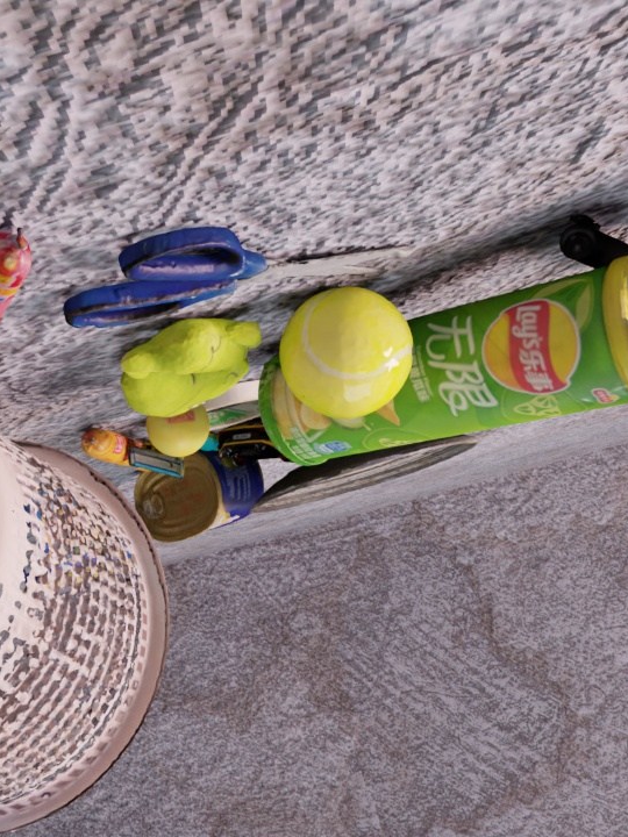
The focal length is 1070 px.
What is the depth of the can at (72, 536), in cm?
95.0
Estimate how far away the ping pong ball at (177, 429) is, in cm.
67.6
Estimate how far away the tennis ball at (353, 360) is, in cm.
52.8
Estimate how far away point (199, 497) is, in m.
0.90
